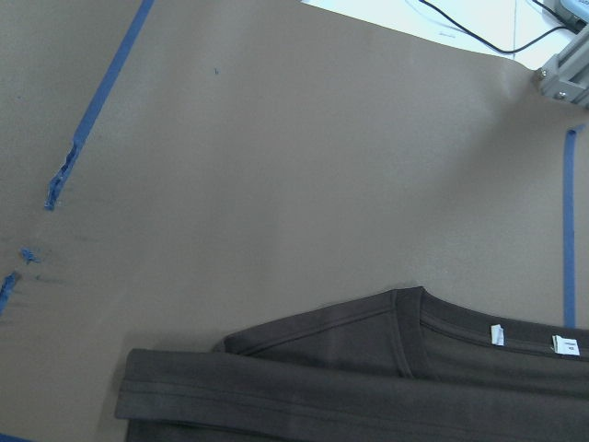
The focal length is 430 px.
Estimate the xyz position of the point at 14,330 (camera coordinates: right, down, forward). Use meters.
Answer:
(-0.180, 0.068, 0.274)

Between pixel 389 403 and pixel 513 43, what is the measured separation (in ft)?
1.704

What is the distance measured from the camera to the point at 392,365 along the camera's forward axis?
0.298 metres

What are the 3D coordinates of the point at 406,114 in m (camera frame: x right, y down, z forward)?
(0.098, -0.096, 0.377)

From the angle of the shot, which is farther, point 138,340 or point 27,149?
point 27,149

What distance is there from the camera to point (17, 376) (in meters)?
0.265

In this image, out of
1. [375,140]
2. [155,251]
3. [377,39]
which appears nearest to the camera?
[155,251]

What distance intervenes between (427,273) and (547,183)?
0.146 m

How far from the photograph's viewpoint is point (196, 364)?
277 millimetres

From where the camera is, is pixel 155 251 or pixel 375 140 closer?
pixel 155 251

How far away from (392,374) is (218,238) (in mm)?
156

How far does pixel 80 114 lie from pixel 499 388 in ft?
1.222

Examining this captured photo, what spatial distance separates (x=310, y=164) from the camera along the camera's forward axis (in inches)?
13.63

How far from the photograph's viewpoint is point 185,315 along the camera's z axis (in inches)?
11.51

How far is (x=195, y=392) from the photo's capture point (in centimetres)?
27.3

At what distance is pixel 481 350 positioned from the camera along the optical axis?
12.22 inches

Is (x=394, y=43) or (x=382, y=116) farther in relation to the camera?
(x=394, y=43)

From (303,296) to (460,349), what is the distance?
0.119m

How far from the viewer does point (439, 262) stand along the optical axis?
332mm

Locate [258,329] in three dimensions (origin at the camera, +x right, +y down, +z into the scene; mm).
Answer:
(-25, 73, 295)

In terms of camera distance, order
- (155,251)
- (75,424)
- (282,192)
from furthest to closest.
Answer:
(282,192), (155,251), (75,424)

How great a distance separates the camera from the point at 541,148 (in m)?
0.384

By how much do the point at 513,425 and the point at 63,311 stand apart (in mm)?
314
